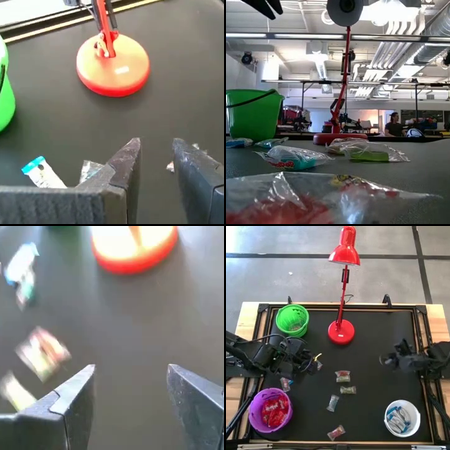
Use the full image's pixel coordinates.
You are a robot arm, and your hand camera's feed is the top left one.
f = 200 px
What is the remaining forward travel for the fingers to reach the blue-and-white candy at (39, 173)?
approx. 0.160m
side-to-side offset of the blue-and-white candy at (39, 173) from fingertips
left 0.166m
